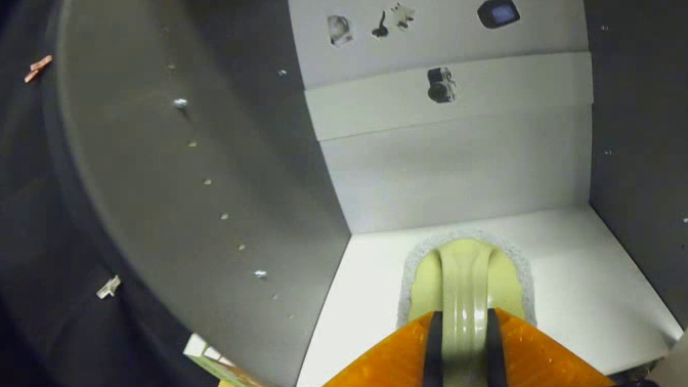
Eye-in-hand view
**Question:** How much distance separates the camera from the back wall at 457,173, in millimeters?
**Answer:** Depth: 397 mm.

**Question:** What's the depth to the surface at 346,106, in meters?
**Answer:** Around 0.390 m.

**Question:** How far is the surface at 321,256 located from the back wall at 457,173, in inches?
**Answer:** About 7.9 in, straight-line.

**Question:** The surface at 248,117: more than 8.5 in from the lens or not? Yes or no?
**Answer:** Yes

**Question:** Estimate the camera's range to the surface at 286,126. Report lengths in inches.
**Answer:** Depth: 13.9 in.

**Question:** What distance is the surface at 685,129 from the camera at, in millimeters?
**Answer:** Depth: 141 mm.

